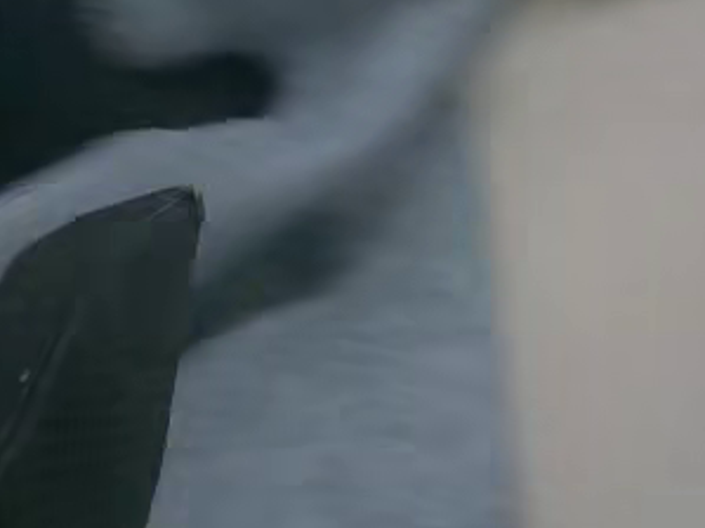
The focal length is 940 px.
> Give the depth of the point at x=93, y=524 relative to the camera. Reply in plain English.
Seen from the camera, the point at x=93, y=524 lies at a depth of 74 mm.
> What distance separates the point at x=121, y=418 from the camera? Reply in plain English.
The point at x=121, y=418 sits 79 mm from the camera.
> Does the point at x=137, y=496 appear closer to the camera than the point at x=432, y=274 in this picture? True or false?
True
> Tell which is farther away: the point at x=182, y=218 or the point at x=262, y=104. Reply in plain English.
From the camera's viewpoint, the farther of the point at x=182, y=218 and the point at x=262, y=104 is the point at x=262, y=104.
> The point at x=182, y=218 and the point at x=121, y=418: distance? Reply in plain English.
distance from the point at x=182, y=218 to the point at x=121, y=418 is roughly 24 mm
